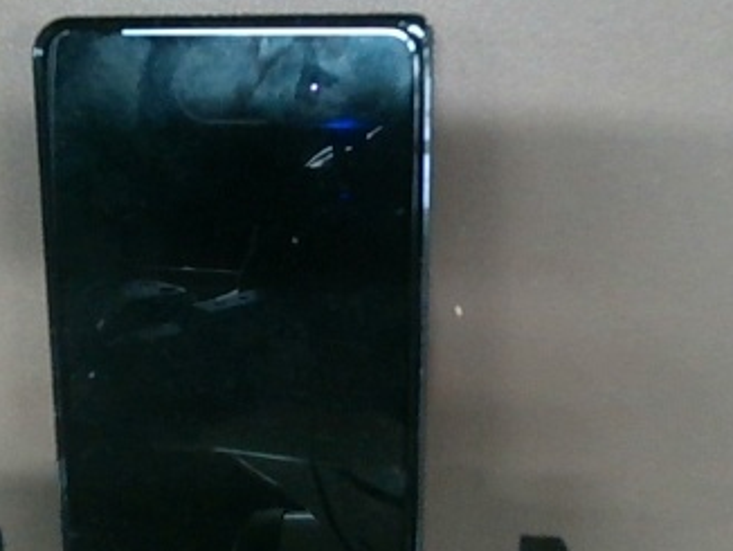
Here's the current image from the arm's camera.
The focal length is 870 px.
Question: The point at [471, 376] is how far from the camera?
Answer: 6.9 inches.

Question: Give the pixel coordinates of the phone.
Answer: [237, 369]

